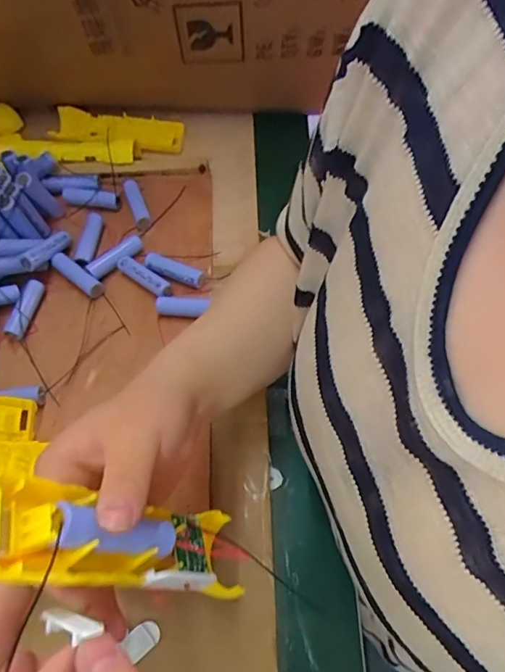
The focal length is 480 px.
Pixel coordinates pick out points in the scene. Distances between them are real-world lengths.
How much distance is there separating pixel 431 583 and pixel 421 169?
19.0cm

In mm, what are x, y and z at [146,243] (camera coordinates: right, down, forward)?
(-120, -103, 569)

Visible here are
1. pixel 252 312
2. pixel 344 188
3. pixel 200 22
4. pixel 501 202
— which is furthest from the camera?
pixel 200 22

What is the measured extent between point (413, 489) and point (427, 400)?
1.79 inches

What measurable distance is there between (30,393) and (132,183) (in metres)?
0.283

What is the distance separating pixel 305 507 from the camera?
0.425 m

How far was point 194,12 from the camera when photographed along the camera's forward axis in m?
0.531

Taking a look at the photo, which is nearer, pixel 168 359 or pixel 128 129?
pixel 168 359

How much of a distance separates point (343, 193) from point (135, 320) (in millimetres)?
291

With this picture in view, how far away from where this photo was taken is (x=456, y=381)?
7.84 inches

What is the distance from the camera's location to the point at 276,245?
0.423 metres

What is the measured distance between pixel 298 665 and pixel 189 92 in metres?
0.645

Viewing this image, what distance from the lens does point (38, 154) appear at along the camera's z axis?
23.55 inches

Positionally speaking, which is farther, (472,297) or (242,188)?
(242,188)

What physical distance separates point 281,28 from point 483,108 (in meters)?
0.432

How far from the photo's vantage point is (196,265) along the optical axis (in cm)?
54.0

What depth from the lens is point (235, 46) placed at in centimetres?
57.5

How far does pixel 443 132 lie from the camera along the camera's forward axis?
0.699 ft

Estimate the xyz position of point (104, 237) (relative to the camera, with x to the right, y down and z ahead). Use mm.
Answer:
(-167, -109, 565)

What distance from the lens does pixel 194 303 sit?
0.502 metres

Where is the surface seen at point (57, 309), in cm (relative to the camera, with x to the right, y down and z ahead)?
(-20.5, -2.6, 52.3)

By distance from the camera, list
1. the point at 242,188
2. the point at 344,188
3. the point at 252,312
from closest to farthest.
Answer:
the point at 344,188 → the point at 252,312 → the point at 242,188

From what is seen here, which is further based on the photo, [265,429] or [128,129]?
[128,129]
